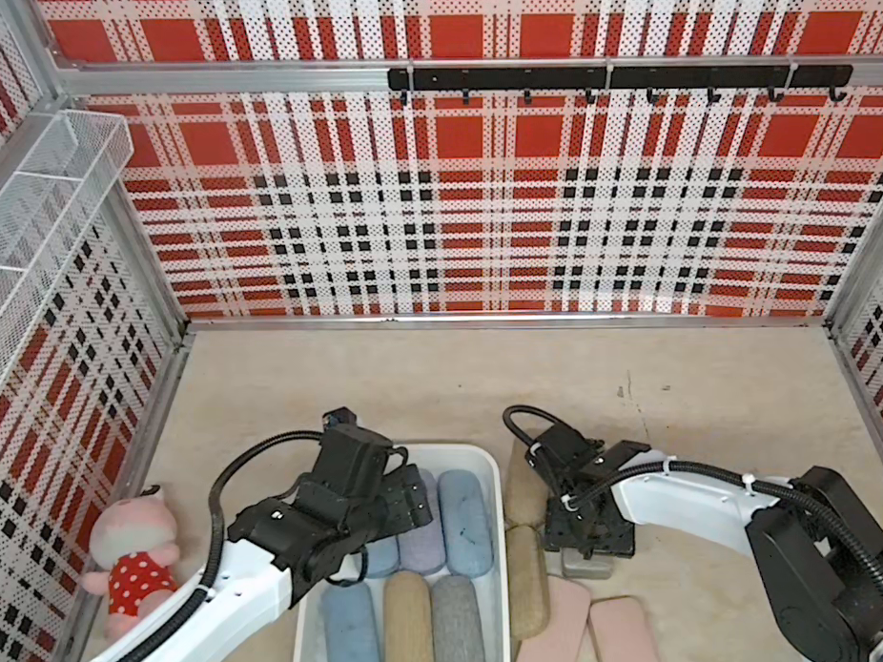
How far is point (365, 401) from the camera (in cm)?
111.2
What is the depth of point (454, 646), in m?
0.834
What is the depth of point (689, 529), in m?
0.624
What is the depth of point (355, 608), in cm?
88.4
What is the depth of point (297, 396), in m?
1.139
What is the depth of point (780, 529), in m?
0.516
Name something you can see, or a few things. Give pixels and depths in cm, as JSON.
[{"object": "tan case", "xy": [408, 638], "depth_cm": 84.4}, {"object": "blue case", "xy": [350, 632], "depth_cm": 85.5}, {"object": "white plastic storage tray", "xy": [492, 462], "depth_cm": 96.5}]
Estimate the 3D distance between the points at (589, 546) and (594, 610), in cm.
8.6
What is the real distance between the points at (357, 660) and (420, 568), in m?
0.136
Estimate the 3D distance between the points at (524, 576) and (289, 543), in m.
0.391
